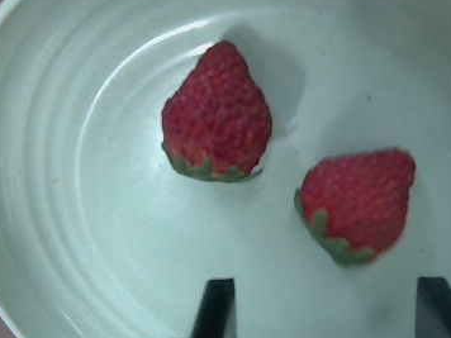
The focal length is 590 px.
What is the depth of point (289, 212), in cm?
19.2
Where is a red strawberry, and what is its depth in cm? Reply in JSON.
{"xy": [217, 119], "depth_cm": 15.7}
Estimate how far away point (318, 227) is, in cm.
17.5
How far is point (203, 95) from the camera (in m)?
0.157
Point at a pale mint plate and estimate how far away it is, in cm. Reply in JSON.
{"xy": [378, 46], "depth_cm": 15.9}
